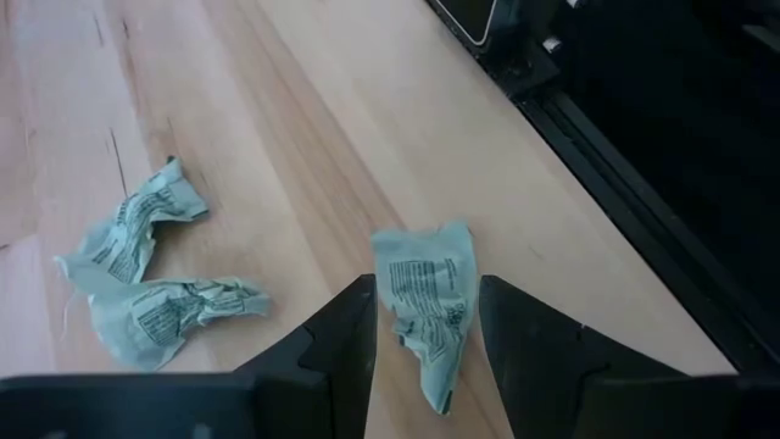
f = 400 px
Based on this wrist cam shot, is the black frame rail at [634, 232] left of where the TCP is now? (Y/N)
N

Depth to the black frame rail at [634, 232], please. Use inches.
5.3 in

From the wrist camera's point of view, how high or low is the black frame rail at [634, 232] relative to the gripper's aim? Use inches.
up 0.2 in

